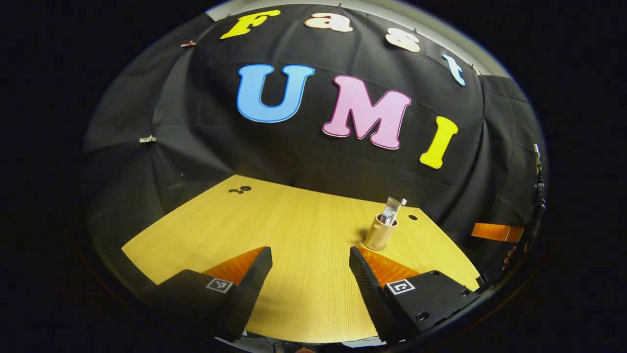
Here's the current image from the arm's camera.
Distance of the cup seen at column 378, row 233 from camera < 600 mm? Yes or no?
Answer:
yes
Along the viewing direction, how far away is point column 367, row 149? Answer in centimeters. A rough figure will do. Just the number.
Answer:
65
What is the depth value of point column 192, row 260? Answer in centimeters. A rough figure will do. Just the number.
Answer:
24
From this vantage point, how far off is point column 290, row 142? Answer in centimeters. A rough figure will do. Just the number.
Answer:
66
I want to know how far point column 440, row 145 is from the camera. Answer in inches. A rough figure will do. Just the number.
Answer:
23
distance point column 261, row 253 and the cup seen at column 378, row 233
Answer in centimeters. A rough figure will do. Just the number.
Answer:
41
